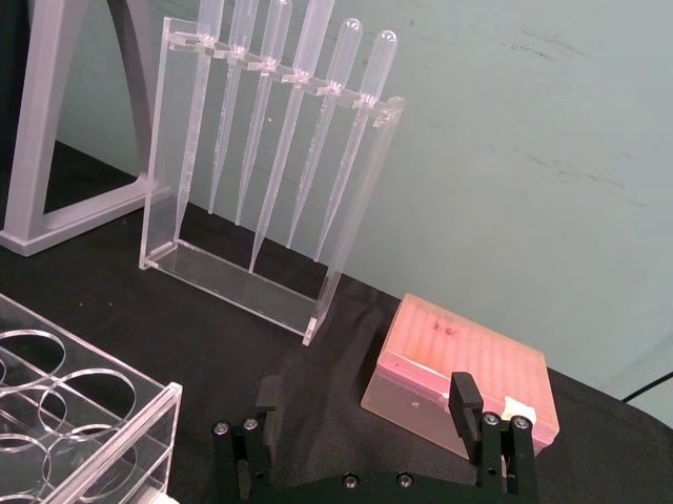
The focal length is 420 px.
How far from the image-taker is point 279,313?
0.343 metres

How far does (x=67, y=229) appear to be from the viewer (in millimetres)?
344

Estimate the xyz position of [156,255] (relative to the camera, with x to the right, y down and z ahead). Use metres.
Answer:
(-0.153, 0.002, 0.353)

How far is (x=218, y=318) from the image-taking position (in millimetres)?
321

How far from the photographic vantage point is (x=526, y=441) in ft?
0.431

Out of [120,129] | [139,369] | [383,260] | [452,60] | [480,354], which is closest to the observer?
[139,369]

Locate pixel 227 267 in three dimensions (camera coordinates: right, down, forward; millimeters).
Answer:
(-98, 13, 376)

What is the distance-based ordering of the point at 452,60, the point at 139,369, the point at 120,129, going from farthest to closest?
the point at 120,129
the point at 452,60
the point at 139,369

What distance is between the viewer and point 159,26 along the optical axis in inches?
28.19

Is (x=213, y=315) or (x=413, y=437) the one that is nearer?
(x=413, y=437)

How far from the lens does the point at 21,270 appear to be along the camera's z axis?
0.310 m

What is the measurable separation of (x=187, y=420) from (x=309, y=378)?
3.39 inches

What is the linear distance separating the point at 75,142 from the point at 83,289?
0.712 meters

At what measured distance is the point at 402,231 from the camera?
0.697 metres

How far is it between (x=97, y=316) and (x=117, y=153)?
667 mm

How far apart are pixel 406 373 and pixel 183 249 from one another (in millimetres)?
226

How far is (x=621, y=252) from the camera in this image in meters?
0.595

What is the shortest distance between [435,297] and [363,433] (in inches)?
19.27

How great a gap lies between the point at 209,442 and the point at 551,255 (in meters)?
0.574

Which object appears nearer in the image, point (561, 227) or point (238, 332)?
point (238, 332)

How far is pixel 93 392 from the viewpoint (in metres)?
0.246

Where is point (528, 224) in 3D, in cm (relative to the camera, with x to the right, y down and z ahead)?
(29.2, -4.4, 62.4)

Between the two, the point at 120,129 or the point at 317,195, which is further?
the point at 120,129
